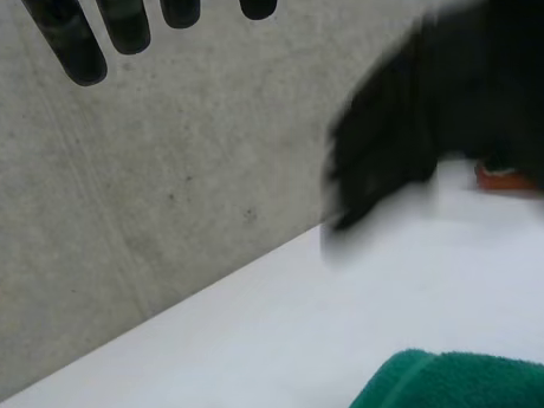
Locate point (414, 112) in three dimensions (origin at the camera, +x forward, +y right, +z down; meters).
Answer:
(0.159, 0.049, -0.031)

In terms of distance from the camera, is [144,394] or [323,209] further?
[323,209]

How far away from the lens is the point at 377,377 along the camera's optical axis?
302mm

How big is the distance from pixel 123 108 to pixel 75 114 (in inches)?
2.64

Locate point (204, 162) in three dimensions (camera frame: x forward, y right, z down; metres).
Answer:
(0.731, -0.107, -0.066)

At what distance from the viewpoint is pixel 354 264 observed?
0.602m

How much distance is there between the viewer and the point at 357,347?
417 millimetres

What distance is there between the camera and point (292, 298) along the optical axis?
1.863 ft

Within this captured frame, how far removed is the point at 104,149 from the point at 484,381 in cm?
55.8

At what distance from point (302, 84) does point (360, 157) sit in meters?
0.684

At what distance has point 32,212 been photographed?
0.606m

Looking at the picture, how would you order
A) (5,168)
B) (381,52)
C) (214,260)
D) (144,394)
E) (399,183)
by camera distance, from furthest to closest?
(381,52) → (214,260) → (5,168) → (144,394) → (399,183)

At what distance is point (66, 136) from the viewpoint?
62.7 centimetres

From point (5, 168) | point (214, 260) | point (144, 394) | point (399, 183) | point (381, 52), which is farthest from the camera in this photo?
point (381, 52)

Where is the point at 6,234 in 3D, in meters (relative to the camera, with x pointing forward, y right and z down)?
(0.591, -0.340, 0.039)

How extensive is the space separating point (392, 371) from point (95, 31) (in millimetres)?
590

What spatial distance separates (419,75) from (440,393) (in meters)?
0.188

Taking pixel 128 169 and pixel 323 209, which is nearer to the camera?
pixel 128 169

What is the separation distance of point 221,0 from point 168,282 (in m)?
0.457

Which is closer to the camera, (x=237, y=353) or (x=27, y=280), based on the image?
(x=237, y=353)

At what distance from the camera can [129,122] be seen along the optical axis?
2.199 ft

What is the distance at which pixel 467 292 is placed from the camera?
440 millimetres

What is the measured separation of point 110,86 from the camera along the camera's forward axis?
25.82 inches
